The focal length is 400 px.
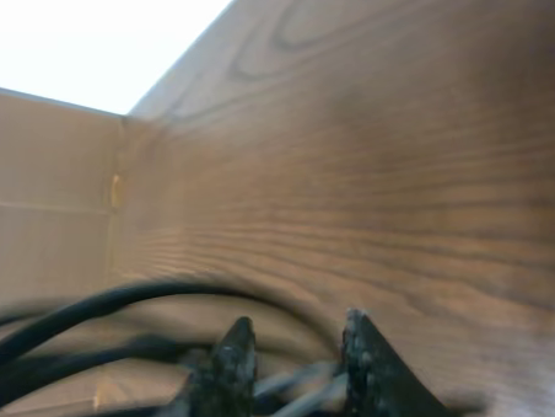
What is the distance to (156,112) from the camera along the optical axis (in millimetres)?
699

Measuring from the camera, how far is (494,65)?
0.208 meters

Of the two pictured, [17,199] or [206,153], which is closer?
[206,153]

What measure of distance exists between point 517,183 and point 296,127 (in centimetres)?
19.9

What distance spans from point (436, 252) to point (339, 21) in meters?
0.202

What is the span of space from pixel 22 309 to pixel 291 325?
67.6 centimetres

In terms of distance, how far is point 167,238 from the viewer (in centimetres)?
58.9

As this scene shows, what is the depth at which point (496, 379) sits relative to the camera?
7.51 inches

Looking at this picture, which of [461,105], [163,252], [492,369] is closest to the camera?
[492,369]

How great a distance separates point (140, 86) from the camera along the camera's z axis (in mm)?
747

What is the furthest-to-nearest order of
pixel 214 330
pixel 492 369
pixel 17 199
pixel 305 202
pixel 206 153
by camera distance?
pixel 17 199 → pixel 206 153 → pixel 214 330 → pixel 305 202 → pixel 492 369

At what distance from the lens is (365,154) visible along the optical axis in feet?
0.920

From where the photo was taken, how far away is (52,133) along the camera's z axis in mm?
810

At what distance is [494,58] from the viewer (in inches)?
8.22

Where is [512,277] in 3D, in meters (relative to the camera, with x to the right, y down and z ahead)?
(0.115, 0.034, 0.190)

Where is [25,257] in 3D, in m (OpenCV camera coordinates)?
(-0.486, 0.095, 0.778)

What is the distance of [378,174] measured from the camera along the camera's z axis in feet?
0.878

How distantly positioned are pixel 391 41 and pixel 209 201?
0.288 m

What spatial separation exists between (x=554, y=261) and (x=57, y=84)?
0.830 meters

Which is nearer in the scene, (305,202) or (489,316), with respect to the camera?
(489,316)

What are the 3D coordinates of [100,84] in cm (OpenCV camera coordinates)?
(-32.8, -23.0, 74.5)

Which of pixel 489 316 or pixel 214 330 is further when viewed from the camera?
pixel 214 330

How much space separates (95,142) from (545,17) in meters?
0.848
